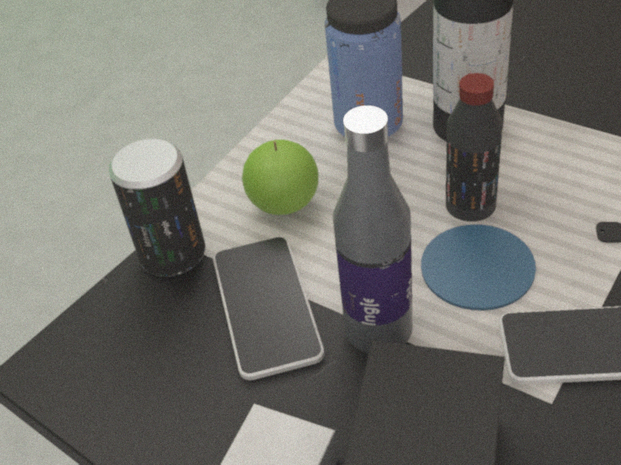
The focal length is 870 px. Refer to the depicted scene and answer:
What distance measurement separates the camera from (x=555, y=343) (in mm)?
724

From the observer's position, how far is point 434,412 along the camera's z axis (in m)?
0.600

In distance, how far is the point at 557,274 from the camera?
787 millimetres

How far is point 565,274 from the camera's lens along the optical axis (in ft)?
2.579

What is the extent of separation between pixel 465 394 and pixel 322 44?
2.210 m

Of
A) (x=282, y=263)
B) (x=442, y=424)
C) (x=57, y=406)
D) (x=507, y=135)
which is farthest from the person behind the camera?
(x=507, y=135)

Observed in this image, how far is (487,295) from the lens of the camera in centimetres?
77.2

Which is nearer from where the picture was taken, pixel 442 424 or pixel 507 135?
pixel 442 424

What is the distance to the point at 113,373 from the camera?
0.757m

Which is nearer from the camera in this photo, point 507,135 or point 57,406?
point 57,406

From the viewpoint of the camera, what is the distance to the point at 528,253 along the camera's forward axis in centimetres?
80.3

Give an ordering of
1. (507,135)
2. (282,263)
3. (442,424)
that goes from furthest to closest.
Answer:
(507,135)
(282,263)
(442,424)

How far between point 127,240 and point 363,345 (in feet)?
4.977

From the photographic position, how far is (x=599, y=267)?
2.585 ft

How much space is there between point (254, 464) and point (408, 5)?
2392mm

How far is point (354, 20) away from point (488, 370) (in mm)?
383

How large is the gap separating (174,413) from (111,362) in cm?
8.4

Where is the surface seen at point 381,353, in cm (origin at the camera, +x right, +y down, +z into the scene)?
(5.2, 8.9, 64.0)

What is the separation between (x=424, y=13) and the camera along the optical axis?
3.656 ft

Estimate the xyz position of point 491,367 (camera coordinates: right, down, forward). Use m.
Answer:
(0.130, 0.097, 0.621)

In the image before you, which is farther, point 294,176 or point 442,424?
point 294,176

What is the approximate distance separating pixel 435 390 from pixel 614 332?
20.4 centimetres

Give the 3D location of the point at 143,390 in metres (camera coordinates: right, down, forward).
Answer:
(-0.142, 0.135, 0.741)
